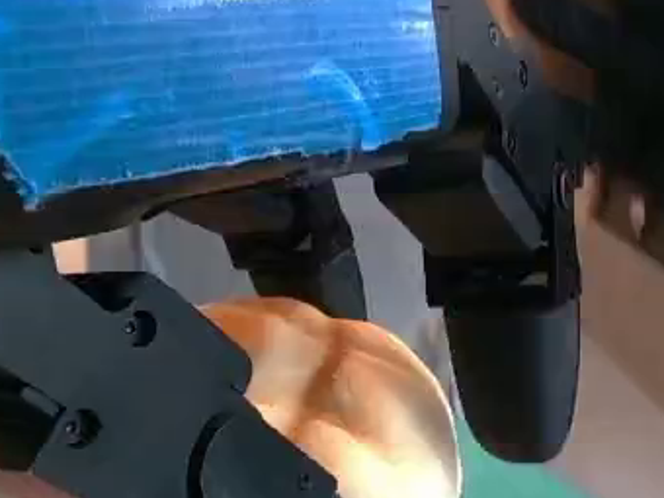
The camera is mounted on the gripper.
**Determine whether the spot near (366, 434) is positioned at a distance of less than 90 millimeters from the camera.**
No

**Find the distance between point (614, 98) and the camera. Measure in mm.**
198 millimeters

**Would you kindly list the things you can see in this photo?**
I can see black mechanical fingers, a strip of material across the palm, a rounded glossy object, a patch of surface at the bottom right, and something dark and blurry at the top right.

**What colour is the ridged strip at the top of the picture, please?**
The ridged strip is blue.

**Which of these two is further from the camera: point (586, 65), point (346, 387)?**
Point (586, 65)

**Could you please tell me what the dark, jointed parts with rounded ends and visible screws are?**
They appear to be the fingers of a robotic hand or gripper.

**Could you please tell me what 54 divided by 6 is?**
It is 9.

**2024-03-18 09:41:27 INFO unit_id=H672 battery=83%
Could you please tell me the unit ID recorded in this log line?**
H672

